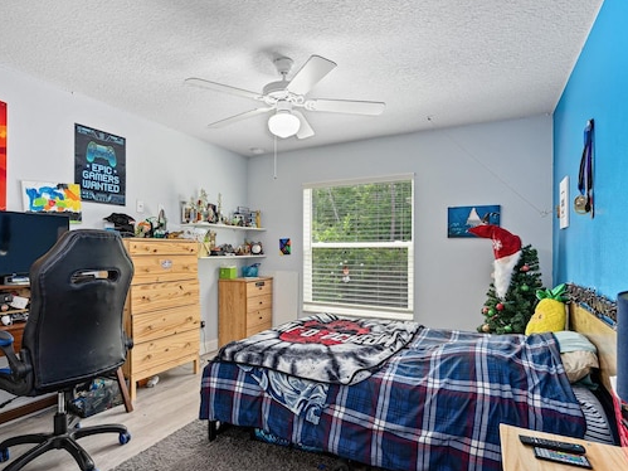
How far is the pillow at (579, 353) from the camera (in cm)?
178.3
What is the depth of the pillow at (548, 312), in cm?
250.0
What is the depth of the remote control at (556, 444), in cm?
112.7
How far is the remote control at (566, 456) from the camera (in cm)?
105.4
